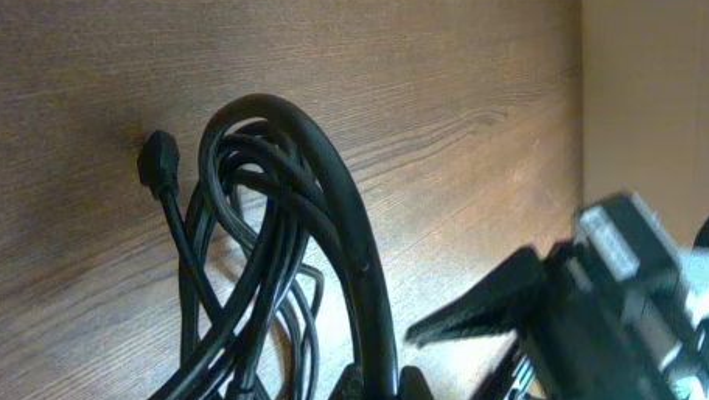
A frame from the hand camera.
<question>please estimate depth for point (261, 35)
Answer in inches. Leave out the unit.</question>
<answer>12.0</answer>
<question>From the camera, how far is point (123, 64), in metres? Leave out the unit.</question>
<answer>0.244</answer>
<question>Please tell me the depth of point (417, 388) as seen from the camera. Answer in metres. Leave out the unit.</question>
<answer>0.081</answer>
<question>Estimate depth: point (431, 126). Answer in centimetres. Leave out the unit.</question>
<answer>46.1</answer>
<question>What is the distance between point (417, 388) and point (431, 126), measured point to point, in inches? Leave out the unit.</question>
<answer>15.6</answer>
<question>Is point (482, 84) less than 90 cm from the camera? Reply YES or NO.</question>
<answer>YES.</answer>
